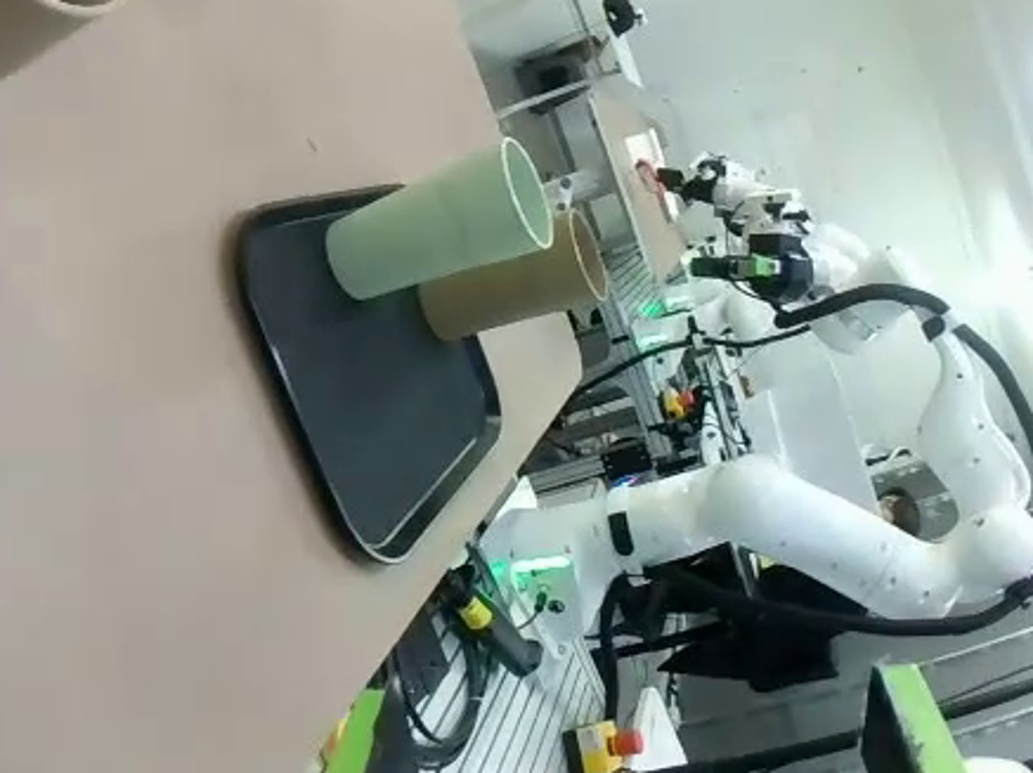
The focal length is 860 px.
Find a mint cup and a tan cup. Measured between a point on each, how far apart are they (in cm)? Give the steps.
Mint cup: pixel (473, 213), depth ≈ 58.2 cm
Tan cup: pixel (547, 282), depth ≈ 72.0 cm
Difference across the image ≈ 5.3 cm
Depth difference = 72.0 - 58.2 = 13.8 cm
Straight-line distance = √(difference across the image² + depth difference²) = √(5.3² + 13.8²) = 14.8 cm
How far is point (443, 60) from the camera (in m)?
1.03
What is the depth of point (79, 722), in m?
0.30
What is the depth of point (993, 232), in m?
4.57
